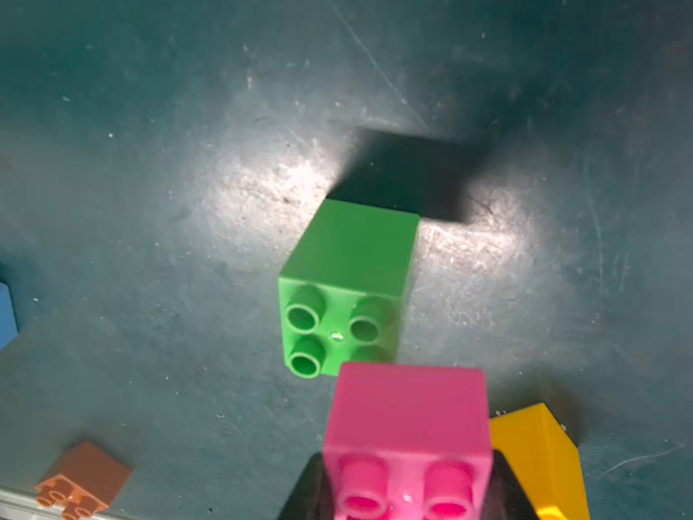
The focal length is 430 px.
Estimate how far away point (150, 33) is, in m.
0.126
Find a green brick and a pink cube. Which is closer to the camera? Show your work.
Green brick: at (345, 271), depth: about 11.5 cm
Pink cube: at (409, 442), depth: about 8.0 cm
Compare the depths: 8.0 < 11.5
Closer: pink cube
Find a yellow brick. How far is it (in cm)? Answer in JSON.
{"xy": [533, 442], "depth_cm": 16.4}
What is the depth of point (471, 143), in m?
0.126
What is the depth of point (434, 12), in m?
0.111
